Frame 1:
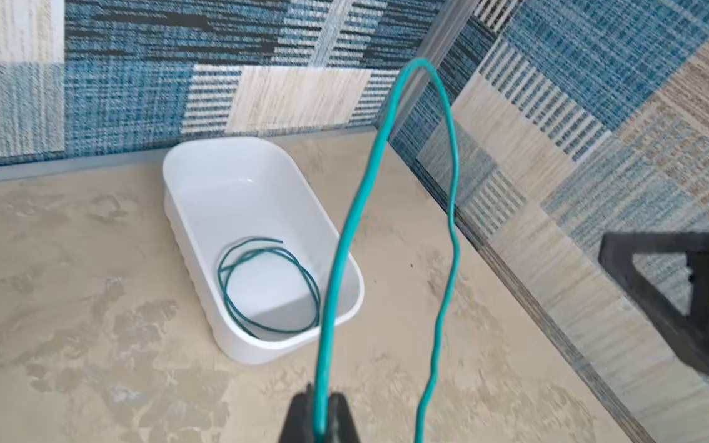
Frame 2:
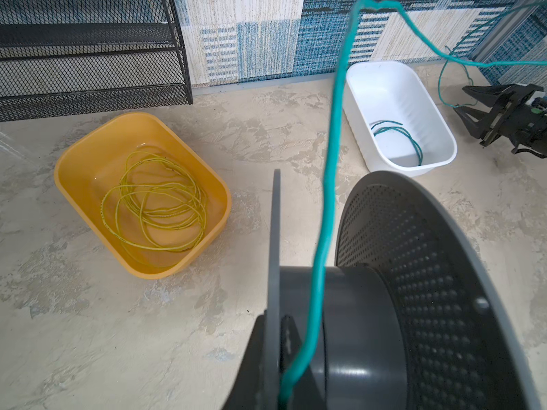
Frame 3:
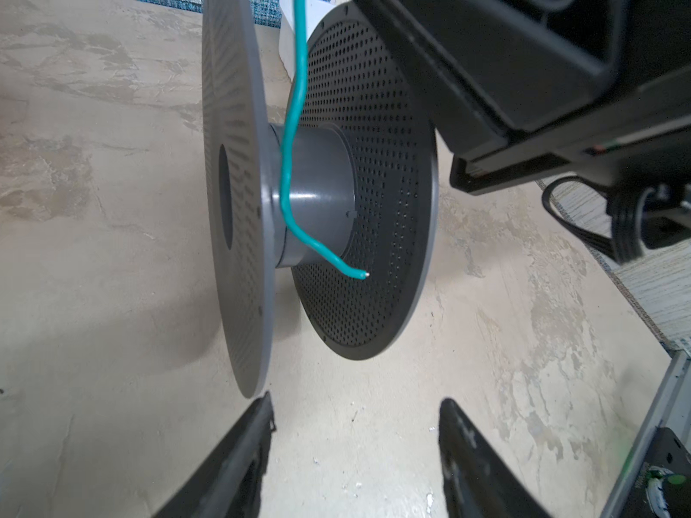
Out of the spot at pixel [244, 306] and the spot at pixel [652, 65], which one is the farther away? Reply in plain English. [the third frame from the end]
The more distant is the spot at pixel [652, 65].
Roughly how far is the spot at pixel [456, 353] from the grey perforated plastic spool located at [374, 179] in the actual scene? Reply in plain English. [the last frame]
It comes to 23.6cm.
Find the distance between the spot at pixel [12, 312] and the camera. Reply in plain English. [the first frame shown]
Depth: 34.5cm.
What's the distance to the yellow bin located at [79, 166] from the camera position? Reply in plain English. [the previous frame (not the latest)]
The depth is 35.9cm.
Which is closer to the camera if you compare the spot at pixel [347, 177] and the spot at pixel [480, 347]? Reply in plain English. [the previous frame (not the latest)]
The spot at pixel [480, 347], I think.
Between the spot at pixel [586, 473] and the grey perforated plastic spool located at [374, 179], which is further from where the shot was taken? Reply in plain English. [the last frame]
That's the spot at pixel [586, 473].
